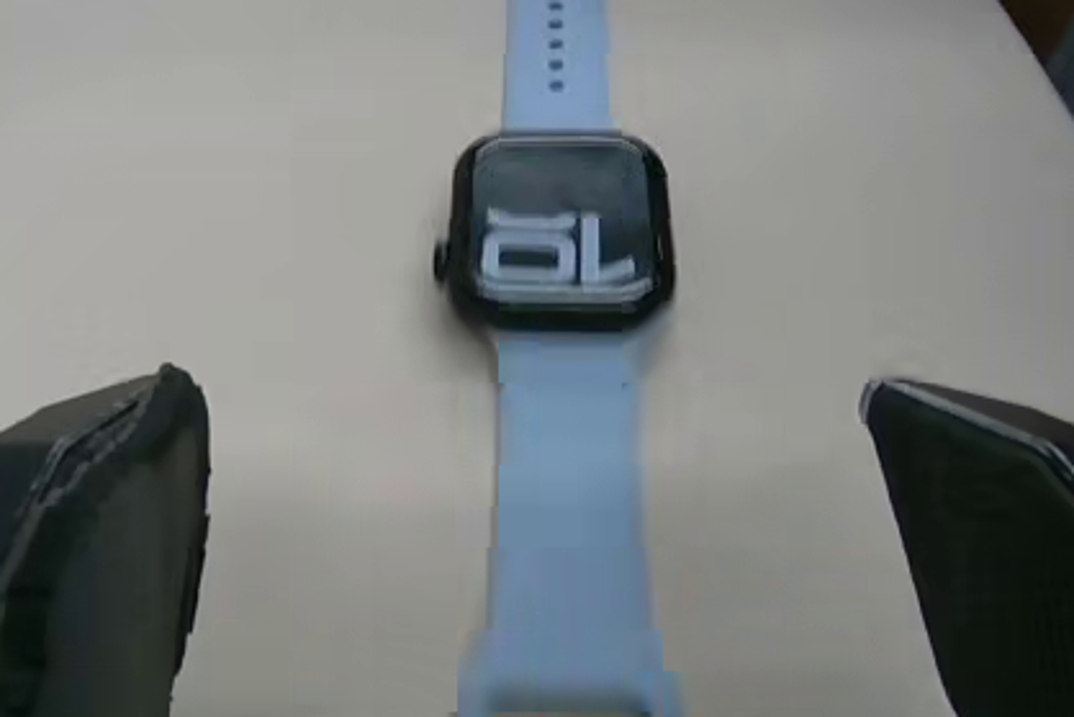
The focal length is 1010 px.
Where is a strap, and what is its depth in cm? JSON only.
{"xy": [556, 91], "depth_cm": 19.9}
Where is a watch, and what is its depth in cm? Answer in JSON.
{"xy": [556, 253], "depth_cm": 15.6}
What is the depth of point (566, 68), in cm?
20.4
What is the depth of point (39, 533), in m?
0.06
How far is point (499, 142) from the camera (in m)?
0.17
